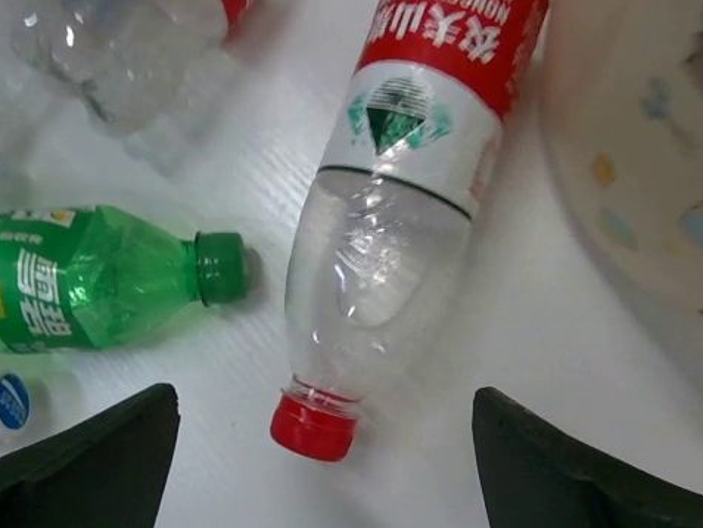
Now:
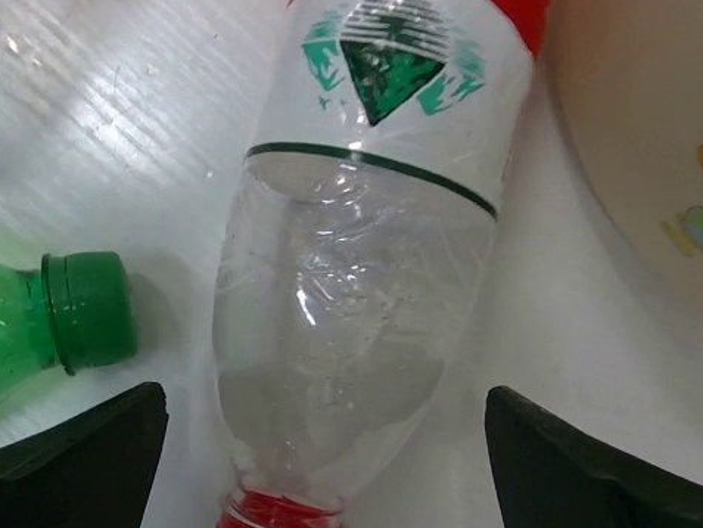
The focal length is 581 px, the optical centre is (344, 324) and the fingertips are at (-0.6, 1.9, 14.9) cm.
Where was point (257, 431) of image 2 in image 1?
[305, 341]
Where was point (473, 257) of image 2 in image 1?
[452, 241]
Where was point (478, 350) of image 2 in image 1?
[485, 322]
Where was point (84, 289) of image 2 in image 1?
[218, 255]
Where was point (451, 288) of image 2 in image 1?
[438, 260]
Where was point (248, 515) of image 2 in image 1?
[297, 395]
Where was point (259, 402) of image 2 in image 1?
[308, 323]
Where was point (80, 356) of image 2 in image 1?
[212, 295]
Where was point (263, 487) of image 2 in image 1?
[306, 377]
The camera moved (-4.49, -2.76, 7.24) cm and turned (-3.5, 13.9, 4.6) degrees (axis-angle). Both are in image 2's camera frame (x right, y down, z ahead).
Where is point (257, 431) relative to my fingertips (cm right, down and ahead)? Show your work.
Same point in image 1: (305, 341)
Lens distortion: small
With the camera's turn undone = (305, 341) rotated by (3.5, -13.9, -4.6) degrees = (158, 314)
Shift in y = 314 − 431 = -117 px
Pixels from centre = 314 − 324 = -10 px
Depth = (focal length × move down − pixels from centre × move ahead) ÷ shift = (581 × (-2.76) − (-10) × 7.24) ÷ (-117) = (-1603.56 − (-72.4)) ÷ (-117) = -1531.16 ÷ (-117) = 13.1 cm
Right of the camera = (x − centre x) × depth ÷ focal length = (257 − 344) × 13.1 ÷ 581 = -2.0 cm
Down from the camera = (y − centre y) × depth ÷ focal length = (431 − 324) × 13.1 ÷ 581 = 2.4 cm
From the fingertips = (right, down, depth) − fingertips = (-2.0, 2.4, 13.1) − (-0.6, 1.9, 14.9) = (-1.4, 0.5, -1.8) cm
Is that point where the fingertips would close? maybe
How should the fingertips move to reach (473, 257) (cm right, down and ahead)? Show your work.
Same point in image 1: (452, 241)
Lens distortion: small
With the camera's turn undone = (452, 241) rotated by (3.5, -13.9, -4.6) degrees = (302, 203)
Shift in x = 302 − 473 = -171 px
Pixels from centre = 302 − 344 = -42 px
Depth = (focal length × move right − pixels from centre × move ahead) ÷ shift = (581 × (-4.49) − (-42) × 7.24) ÷ (-171) = (-2608.69 − (-304.08)) ÷ (-171) = -2304.61 ÷ (-171) = 13.5 cm
Right of the camera = (x − centre x) × depth ÷ focal length = (473 − 344) × 13.5 ÷ 581 = 3.0 cm
Down from the camera = (y − centre y) × depth ÷ focal length = (257 − 324) × 13.5 ÷ 581 = -1.6 cm
From the fingertips = (right, down, depth) − fingertips = (3.0, -1.6, 13.5) − (-0.6, 1.9, 14.9) = (3.6, -3.5, -1.4) cm
Is that point where the fingertips would close? no
